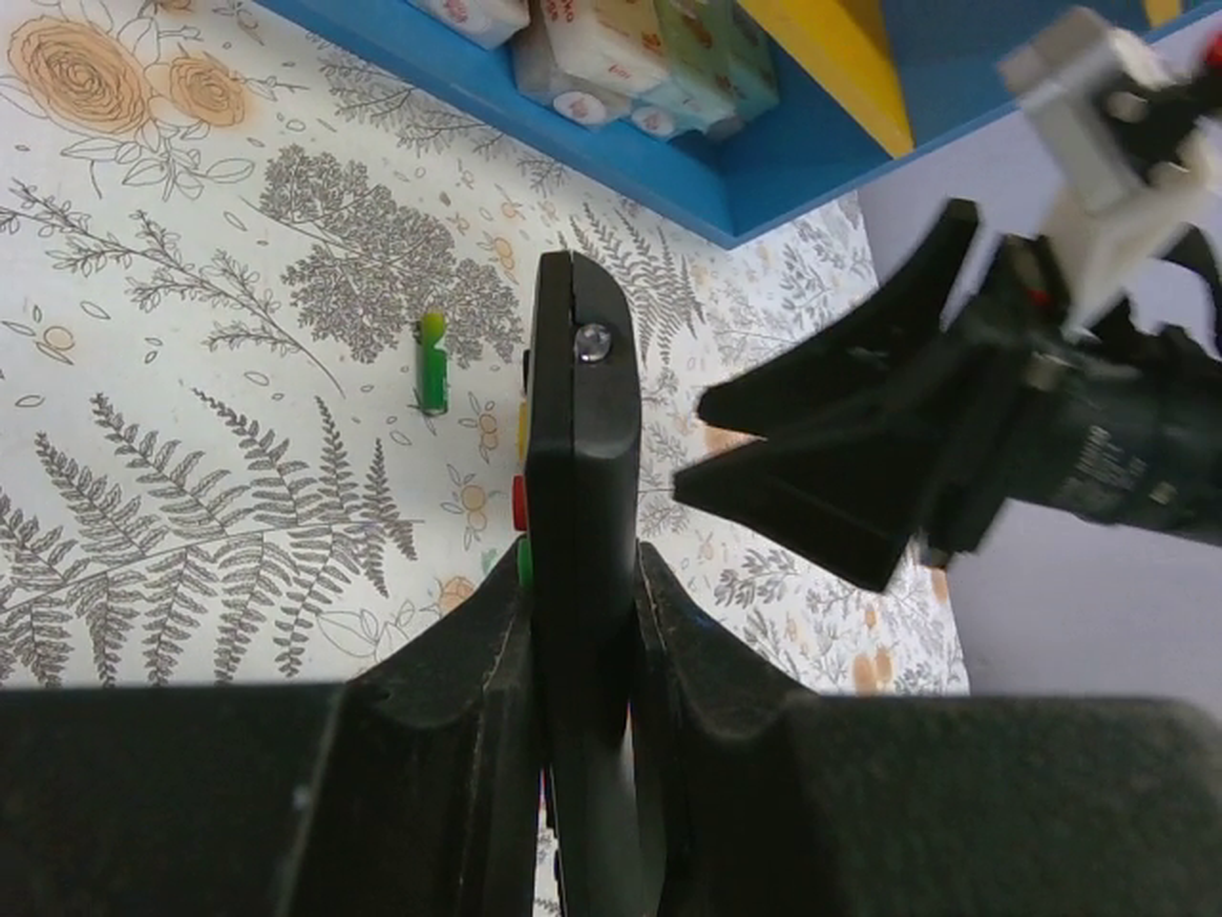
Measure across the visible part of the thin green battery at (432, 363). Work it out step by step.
Physical span ≈ 4.4 cm
Opposite edges: (431, 312), (433, 413)
Span in the image = √((433 − 431)² + (413 − 312)²) = 101 px
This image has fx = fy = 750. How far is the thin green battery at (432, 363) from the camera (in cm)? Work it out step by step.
Depth = focal length × physical span ÷ span in the image = 750 × 4.4 ÷ 101 = 32.7 cm
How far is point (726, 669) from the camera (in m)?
0.082
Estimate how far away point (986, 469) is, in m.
0.215
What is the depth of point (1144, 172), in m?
0.177
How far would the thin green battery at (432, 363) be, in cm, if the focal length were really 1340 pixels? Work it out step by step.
Depth = focal length × physical span ÷ span in the image = 1340 × 4.4 ÷ 101 = 58.4 cm
